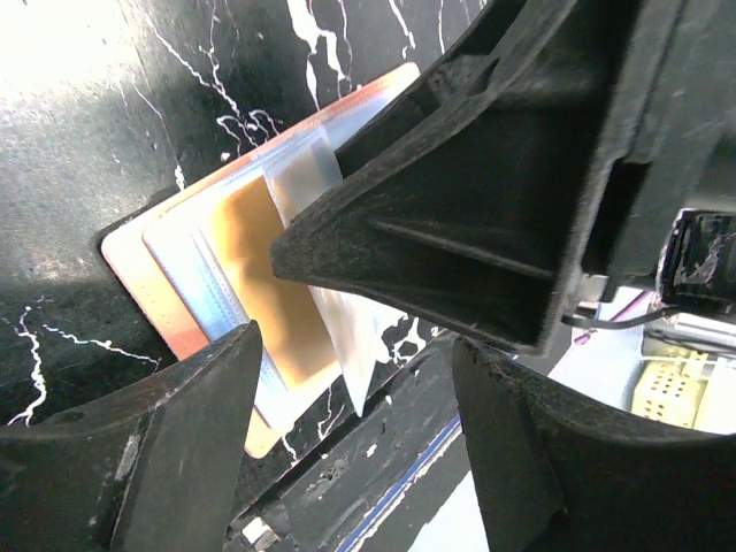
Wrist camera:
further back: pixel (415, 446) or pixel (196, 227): pixel (415, 446)
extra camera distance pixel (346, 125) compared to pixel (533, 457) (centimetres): 10.7
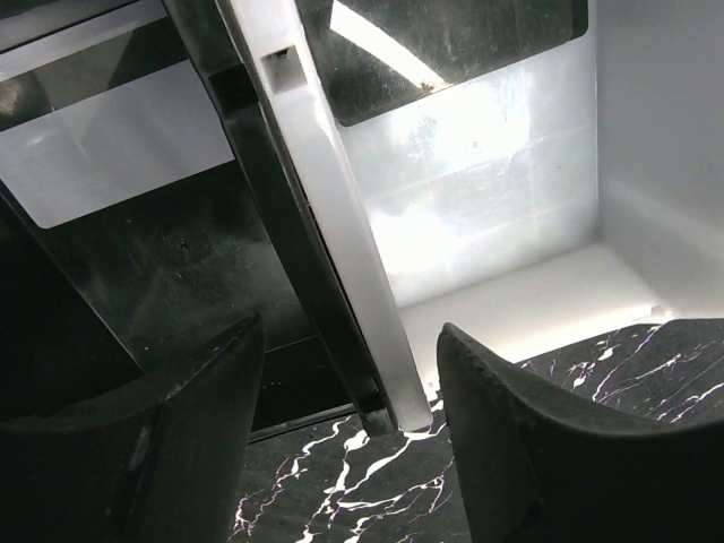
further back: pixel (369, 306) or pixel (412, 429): pixel (412, 429)
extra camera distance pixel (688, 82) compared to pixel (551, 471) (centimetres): 6.1
